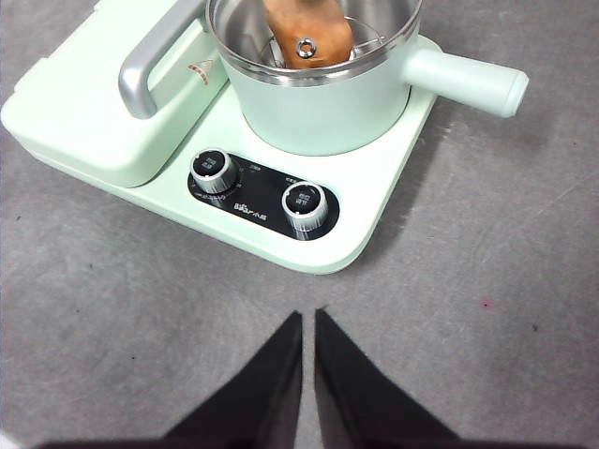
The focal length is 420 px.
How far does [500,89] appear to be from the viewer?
28.0 cm

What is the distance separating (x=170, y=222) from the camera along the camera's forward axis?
16.17 inches

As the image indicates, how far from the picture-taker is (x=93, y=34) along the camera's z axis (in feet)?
1.387

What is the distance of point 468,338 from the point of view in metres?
0.321

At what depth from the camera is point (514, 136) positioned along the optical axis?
399 mm

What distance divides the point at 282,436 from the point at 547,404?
28.2 centimetres

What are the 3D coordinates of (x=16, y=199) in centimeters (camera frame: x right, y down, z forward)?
(-30.0, -2.7, 45.4)

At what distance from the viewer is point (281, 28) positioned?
319 mm

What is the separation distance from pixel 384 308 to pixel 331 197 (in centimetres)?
10.0

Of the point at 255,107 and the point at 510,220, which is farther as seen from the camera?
the point at 510,220

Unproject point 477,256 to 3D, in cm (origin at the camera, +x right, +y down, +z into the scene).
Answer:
(14.8, 2.7, 35.0)

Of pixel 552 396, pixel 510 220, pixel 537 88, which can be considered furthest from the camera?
pixel 537 88

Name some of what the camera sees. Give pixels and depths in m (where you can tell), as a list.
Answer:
- steamer [327, 107]: 0.301 m
- glass lid [374, 28]
- potatoes [304, 28]: 0.309 m

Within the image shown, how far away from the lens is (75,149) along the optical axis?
356 millimetres

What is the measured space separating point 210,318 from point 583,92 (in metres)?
0.414

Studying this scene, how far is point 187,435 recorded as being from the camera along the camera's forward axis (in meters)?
0.068

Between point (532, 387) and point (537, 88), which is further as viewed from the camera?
point (537, 88)

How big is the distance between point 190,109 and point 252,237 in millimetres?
136
